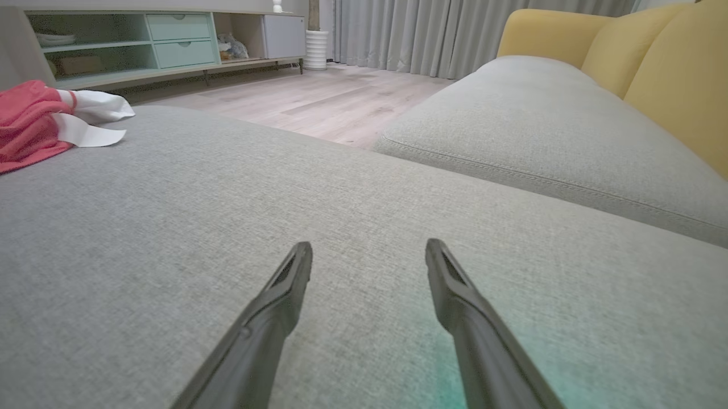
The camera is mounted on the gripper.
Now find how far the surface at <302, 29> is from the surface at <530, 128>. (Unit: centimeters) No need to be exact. 285 cm
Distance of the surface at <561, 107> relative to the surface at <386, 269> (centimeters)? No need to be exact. 66 cm
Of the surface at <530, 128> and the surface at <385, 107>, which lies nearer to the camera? the surface at <530, 128>
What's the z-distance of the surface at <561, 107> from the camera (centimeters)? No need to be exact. 58 cm
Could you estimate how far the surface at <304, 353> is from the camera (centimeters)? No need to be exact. 10 cm
